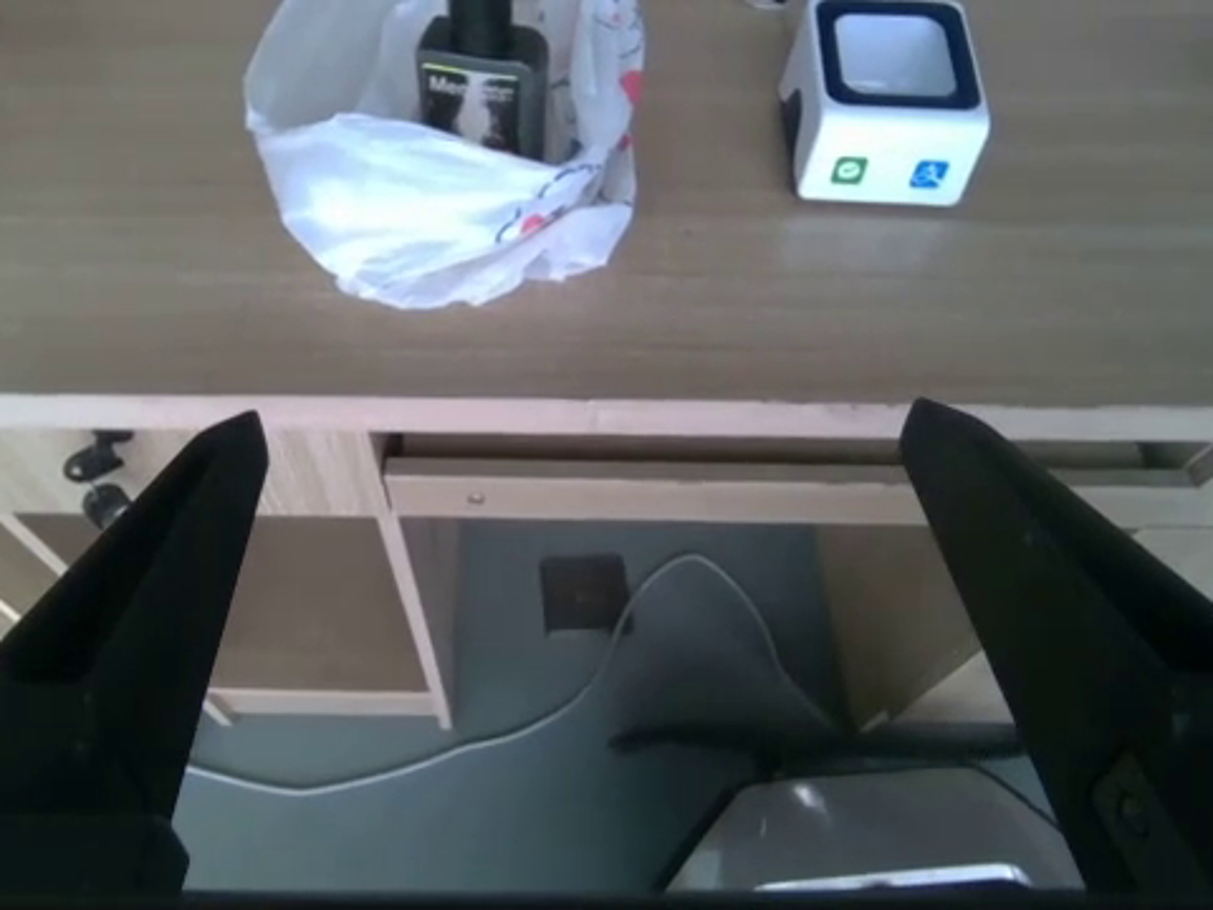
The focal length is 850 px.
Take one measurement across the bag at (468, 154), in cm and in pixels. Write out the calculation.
Actual size ≈ 19.7 cm
Endpoints: (261, 154), (633, 154)
Size in the image = 633 - 261 = 372 px
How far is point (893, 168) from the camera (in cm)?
45.6
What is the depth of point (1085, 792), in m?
0.088
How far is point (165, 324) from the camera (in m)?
0.436
